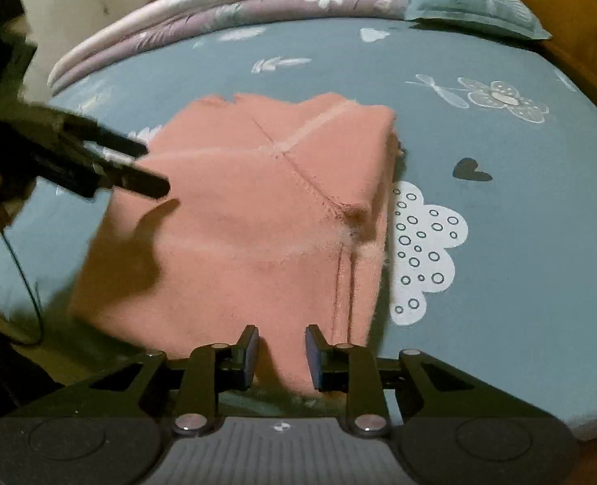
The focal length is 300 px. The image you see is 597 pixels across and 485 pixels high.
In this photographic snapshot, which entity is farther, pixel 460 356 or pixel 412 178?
pixel 412 178

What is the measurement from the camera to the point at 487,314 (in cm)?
17.1

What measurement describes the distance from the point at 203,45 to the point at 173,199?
75.2cm

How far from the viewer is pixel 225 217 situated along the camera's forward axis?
0.615 feet

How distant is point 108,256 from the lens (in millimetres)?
194

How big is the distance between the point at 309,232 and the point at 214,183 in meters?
0.078

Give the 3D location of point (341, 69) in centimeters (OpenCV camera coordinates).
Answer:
(7.3, -28.2, 43.5)

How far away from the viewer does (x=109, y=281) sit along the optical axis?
18.4 centimetres

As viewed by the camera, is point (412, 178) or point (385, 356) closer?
point (385, 356)

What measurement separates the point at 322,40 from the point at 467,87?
1.133 ft

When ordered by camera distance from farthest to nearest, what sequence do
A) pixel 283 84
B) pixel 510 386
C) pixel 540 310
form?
pixel 283 84 > pixel 540 310 > pixel 510 386

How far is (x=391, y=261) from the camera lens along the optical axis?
0.208 meters

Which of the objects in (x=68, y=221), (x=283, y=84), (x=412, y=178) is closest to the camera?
(x=412, y=178)

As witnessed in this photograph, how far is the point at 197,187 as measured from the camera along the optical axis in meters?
0.202

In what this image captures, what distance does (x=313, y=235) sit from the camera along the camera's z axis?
168mm

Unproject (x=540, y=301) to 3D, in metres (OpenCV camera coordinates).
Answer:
(0.177, 0.038, 0.168)

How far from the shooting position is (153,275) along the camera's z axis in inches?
7.01

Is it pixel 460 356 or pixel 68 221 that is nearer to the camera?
pixel 460 356

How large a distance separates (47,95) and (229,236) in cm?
215.4

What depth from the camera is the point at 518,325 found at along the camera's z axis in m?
0.162

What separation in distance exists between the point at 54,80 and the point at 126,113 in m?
1.226

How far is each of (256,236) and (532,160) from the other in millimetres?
311

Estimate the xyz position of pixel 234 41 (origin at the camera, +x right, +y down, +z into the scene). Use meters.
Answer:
(-0.157, -0.533, 0.665)
